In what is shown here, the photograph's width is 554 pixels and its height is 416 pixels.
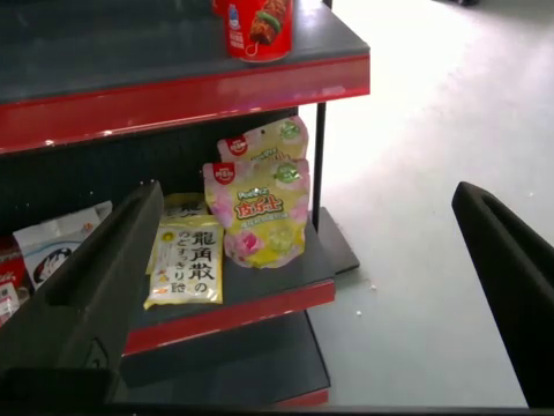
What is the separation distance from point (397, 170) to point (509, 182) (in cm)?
49.9

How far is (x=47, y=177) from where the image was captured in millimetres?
748

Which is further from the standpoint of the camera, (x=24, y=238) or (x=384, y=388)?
(x=384, y=388)

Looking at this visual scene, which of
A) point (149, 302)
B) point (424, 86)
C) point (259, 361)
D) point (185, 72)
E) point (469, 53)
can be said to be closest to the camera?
point (185, 72)

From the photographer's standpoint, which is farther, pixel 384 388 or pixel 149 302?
pixel 384 388

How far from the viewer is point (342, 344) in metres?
1.224

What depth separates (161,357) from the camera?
103.6cm

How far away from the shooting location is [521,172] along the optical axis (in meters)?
1.794

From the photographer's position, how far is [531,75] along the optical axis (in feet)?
7.718

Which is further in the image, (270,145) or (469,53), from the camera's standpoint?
(469,53)

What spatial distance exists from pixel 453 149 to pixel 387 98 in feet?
1.672

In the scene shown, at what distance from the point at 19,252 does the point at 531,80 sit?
8.922 feet

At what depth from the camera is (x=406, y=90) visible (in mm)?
2251

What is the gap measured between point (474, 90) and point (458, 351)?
1648 millimetres

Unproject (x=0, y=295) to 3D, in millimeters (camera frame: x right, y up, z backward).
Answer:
(-453, -143, -636)

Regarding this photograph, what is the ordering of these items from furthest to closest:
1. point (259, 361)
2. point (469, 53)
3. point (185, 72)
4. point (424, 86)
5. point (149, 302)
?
point (469, 53) > point (424, 86) > point (259, 361) > point (149, 302) > point (185, 72)

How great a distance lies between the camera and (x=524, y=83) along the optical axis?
90.24 inches

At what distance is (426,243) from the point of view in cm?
151.9

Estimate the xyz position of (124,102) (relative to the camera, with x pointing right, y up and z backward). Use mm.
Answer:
(-134, 93, -341)

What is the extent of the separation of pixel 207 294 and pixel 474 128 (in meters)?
1.860

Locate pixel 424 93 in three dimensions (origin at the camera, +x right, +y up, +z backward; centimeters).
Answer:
(86.4, 67.1, -224.0)

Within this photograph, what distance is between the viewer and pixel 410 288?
1.371m

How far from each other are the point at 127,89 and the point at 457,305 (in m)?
1.319
